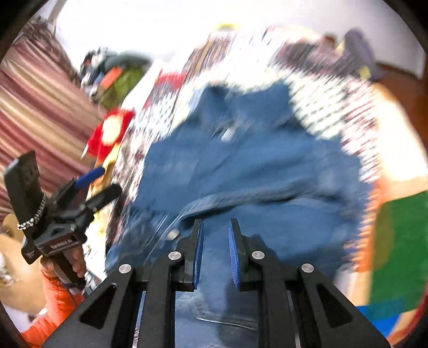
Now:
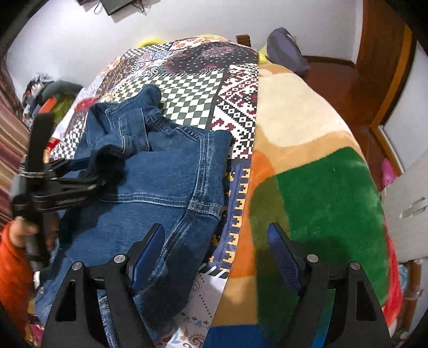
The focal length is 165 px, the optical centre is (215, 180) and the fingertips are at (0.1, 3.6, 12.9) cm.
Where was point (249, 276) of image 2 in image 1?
[369, 271]
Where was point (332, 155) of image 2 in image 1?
[420, 194]
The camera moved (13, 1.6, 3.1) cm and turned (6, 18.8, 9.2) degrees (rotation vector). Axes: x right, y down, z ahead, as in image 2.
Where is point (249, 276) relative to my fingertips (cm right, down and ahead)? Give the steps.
Match in image 1: (369, 271)
Lens distortion: too large to triangulate
Depth ≈ 12.5 cm
Right of the camera ≈ 3.0 cm
Down from the camera ≈ 8.5 cm
From the fingertips = (right, down, depth) - fingertips = (3.0, 8.5, 12.5) - (0.1, 3.6, 12.9) = (2.9, 4.9, -0.4) cm
Would closing now pinch that exact spot? no
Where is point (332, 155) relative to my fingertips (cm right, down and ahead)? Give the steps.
Match in image 1: (420, 194)
Lens distortion: too large to triangulate
Depth ≈ 14.9 cm
Right of the camera ≈ 13.2 cm
Down from the camera ≈ -2.8 cm
From the fingertips = (right, down, depth) - fingertips = (13.2, -2.8, 14.9) - (0.1, 3.6, 12.9) = (13.1, -6.4, 2.0) cm
Would closing now pinch that exact spot? no
